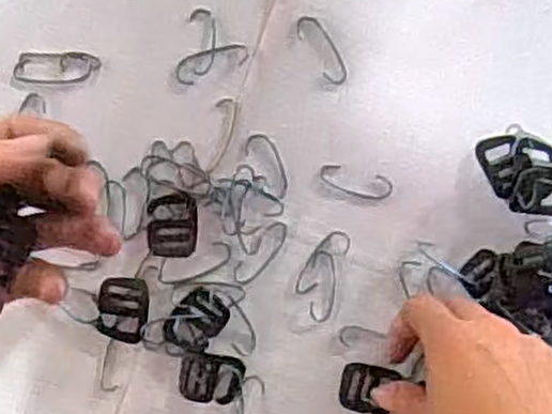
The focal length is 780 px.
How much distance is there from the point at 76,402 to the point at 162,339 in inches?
2.16

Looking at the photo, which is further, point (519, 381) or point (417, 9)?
point (417, 9)

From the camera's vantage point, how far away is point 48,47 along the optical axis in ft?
1.316

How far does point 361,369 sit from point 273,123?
139 mm

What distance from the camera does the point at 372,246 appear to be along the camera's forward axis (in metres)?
0.417

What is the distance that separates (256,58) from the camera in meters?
0.410

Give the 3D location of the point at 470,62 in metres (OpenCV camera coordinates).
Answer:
(0.104, -0.077, 0.423)

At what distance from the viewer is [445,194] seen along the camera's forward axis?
0.420 metres

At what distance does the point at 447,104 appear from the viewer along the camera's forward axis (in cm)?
42.2

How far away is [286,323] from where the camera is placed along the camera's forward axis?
0.413 metres

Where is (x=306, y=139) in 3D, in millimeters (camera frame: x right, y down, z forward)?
(16, -35, 414)

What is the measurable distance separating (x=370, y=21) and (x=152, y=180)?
142 mm

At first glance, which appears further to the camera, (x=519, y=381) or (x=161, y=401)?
(x=161, y=401)

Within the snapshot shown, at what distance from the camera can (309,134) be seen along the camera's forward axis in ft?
1.359

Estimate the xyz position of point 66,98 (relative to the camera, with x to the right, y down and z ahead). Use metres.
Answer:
(-0.107, -0.055, 0.402)

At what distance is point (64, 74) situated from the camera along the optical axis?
15.84 inches

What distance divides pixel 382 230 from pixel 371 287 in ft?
0.101

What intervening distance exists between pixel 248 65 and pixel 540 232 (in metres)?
0.180

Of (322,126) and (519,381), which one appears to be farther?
(322,126)

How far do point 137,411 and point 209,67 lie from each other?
183mm

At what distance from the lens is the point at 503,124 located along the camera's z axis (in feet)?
1.397
